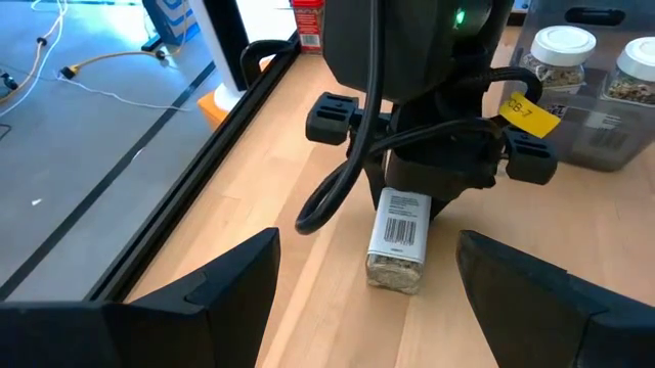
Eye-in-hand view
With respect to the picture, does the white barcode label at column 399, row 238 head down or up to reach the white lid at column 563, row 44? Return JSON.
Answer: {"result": "up"}
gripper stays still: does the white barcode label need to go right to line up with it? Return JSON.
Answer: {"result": false}
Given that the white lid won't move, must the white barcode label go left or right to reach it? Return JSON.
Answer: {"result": "right"}
